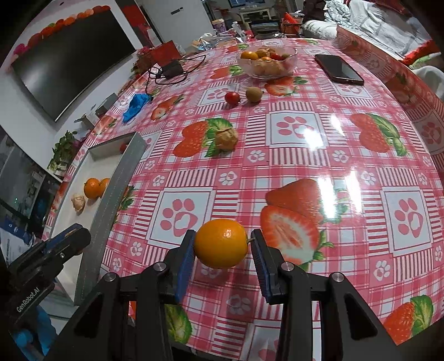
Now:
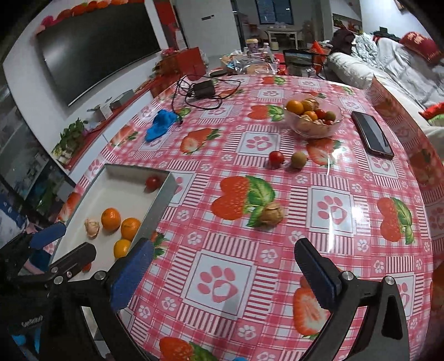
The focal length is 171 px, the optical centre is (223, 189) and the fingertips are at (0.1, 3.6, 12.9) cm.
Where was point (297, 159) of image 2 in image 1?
[251, 92]
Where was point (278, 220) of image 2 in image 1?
[232, 141]
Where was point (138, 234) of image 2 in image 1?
[108, 187]
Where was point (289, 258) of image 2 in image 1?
[249, 177]
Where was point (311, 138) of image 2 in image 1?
[270, 79]
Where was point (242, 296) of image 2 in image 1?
[202, 224]
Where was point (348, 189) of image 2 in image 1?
[312, 109]
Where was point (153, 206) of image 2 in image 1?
[121, 161]
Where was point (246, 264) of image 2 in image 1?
[205, 190]
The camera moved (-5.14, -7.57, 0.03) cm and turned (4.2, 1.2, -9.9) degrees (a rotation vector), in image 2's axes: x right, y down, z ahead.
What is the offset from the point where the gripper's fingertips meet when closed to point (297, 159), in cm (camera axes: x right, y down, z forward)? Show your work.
In image 1: (251, 92)
Lens distortion: too large to triangulate
Estimated depth ~ 23.9 cm
Right of the camera ~ 11.2 cm
Down from the camera ~ -4.6 cm
Offset = (right, down, depth) - fingertips = (11.2, -4.6, 23.9) - (0.1, 3.6, 12.9) = (11.1, -8.2, 11.0) cm
Between the fingers? no
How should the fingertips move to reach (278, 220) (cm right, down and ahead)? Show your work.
In image 1: (232, 141)
Lens distortion: small
Without the rotation = (232, 141) rotated by (-4.2, -1.2, 9.9) degrees = (235, 156)
Parallax in y = 156 - 220 = -64 px
Pixels from centre = 156 - 189 = -33 px
Depth = (focal length * move down - pixels from centre * move ahead) / parallax = (171 * (-7.57) - (-33) * 0.03) / (-64) = (-1294.47 - (-0.99)) / (-64) = -1293.48 / (-64) = 20.2 cm
Right of the camera ~ 6.8 cm
Down from the camera ~ 3.8 cm
Offset = (right, down, depth) - fingertips = (6.8, 3.8, 20.2) - (0.1, 3.6, 12.9) = (6.7, 0.2, 7.3) cm
Between the fingers? no
